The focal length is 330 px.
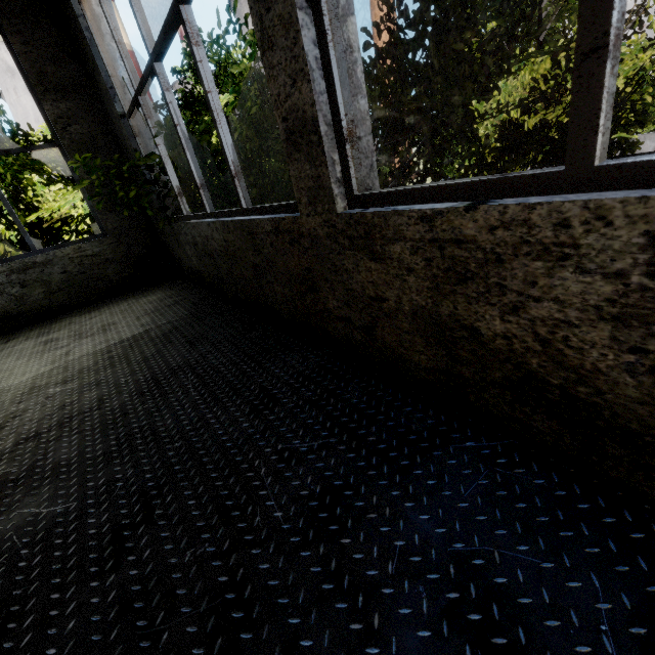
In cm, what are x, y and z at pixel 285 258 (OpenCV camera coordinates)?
(-29, -47, 221)

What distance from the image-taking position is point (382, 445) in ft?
4.71

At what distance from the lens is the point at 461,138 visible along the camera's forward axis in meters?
6.07

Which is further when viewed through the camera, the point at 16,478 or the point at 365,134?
the point at 16,478

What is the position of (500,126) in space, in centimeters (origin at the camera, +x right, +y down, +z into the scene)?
(273, -317, 516)

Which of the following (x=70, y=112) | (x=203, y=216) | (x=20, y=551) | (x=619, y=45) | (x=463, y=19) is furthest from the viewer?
(x=70, y=112)

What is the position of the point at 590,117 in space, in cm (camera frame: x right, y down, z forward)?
(63, -51, 79)

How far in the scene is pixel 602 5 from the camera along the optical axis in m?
0.70

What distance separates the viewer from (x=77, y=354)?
3334 mm

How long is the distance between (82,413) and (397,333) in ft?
7.22

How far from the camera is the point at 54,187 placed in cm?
838

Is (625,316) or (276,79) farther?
(276,79)

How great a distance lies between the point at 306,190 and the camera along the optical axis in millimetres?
1698

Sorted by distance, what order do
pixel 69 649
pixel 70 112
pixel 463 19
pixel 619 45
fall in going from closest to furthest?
pixel 619 45 → pixel 69 649 → pixel 463 19 → pixel 70 112

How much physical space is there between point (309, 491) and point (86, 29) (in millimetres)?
5555

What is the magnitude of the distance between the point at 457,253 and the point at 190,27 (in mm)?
2335

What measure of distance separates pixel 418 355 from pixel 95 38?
5.24 metres

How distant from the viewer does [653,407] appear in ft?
2.89

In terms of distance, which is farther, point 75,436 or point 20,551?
point 75,436

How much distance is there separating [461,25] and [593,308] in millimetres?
4889

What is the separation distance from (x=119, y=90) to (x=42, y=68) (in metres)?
1.34

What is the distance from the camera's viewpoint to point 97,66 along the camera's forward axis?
397cm

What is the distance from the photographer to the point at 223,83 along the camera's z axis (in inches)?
530
